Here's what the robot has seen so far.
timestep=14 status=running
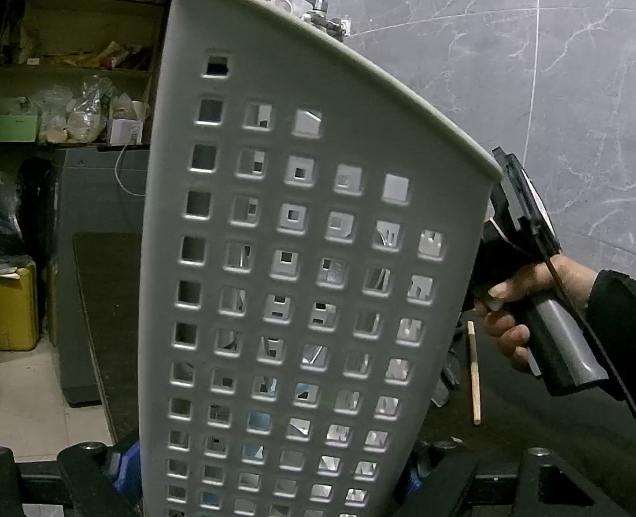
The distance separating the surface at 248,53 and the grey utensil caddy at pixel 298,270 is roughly 1.7 in.
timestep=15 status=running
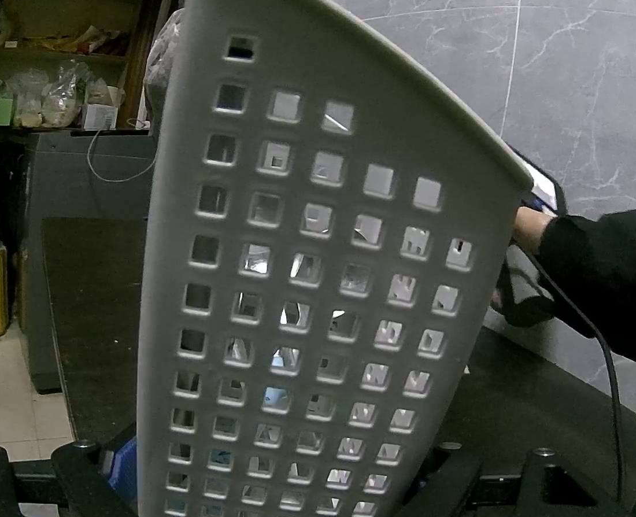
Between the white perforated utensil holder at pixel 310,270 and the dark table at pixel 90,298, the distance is 11.2 in.
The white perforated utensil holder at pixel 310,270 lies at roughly 3.3 in from the camera.
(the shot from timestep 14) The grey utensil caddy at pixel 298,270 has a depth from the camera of 3.4 in.
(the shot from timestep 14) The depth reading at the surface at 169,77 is 3.0 in.
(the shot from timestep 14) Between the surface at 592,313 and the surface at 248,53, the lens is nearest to the surface at 248,53.
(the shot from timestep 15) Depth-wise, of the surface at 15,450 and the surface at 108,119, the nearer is the surface at 15,450.
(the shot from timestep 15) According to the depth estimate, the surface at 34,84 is 58.2 in from the camera.
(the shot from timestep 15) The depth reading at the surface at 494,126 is 20.2 in.
